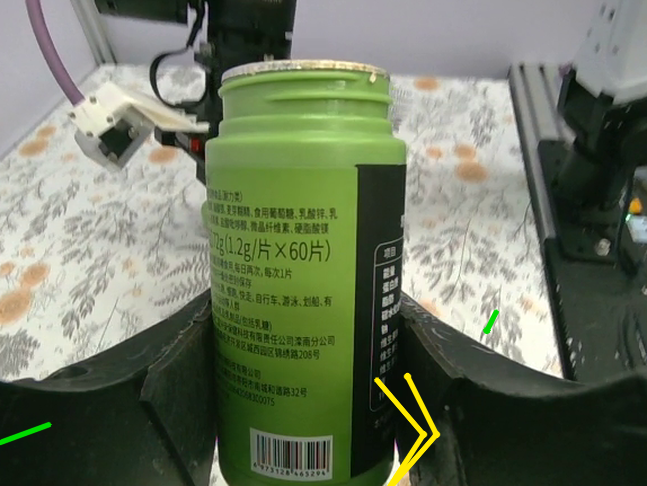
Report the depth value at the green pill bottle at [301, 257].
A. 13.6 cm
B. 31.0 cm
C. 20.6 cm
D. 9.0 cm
D
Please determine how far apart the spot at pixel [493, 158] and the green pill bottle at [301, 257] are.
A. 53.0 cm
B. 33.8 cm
A
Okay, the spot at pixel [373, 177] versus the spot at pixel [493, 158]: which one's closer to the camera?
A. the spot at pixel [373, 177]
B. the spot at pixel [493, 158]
A
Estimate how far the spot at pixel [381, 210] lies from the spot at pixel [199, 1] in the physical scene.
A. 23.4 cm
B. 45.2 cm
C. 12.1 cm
A
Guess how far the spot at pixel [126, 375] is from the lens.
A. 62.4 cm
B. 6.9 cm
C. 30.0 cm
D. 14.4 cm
B
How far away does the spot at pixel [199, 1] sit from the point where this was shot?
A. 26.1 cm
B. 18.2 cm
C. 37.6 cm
A
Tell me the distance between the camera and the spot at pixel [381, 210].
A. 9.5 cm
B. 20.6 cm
A
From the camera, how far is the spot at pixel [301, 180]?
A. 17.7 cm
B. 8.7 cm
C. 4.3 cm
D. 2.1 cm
B
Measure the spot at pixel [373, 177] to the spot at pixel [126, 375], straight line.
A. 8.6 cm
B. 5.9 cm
B
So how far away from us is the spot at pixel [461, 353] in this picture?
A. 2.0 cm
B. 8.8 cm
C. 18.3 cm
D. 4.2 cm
B
